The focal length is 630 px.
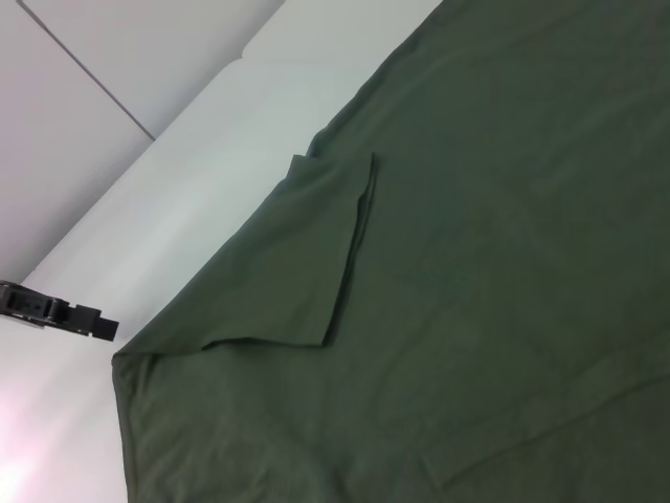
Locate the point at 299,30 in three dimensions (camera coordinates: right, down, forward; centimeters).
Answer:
(-5.1, -27.5, 78.8)

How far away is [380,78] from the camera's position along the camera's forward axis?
23.73 inches

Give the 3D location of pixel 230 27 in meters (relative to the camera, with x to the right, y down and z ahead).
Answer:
(-0.150, -0.307, 0.869)

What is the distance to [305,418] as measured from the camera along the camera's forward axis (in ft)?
1.29

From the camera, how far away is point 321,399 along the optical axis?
0.40 metres

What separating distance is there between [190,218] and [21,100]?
0.942ft

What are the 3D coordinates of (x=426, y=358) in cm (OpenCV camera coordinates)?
(5.0, 6.2, 37.0)

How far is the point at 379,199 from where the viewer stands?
48.8cm

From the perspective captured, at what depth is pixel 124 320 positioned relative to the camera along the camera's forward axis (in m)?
0.59

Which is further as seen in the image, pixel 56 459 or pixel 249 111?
pixel 249 111

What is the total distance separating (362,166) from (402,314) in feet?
0.55

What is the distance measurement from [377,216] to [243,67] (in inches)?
16.79

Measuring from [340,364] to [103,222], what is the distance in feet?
1.51

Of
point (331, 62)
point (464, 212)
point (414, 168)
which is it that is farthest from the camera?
point (331, 62)

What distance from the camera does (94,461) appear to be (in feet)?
1.60

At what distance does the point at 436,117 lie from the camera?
0.51m

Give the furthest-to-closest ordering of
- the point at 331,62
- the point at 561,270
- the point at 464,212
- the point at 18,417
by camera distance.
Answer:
the point at 331,62 → the point at 18,417 → the point at 464,212 → the point at 561,270

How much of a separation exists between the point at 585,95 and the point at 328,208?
205 mm

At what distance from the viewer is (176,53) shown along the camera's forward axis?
2.754 feet

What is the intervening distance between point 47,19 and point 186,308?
43.8 centimetres

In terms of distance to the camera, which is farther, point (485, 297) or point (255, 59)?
point (255, 59)

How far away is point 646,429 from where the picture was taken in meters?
0.28

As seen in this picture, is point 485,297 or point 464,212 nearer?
point 485,297
